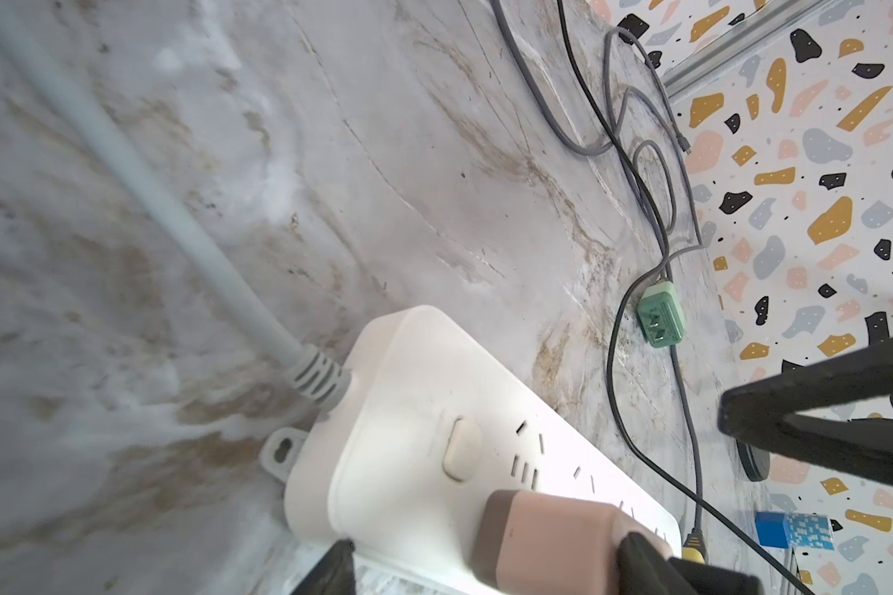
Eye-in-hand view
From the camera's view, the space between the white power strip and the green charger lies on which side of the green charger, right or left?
left
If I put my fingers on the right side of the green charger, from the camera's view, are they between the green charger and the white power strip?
no
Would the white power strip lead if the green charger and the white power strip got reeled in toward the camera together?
yes
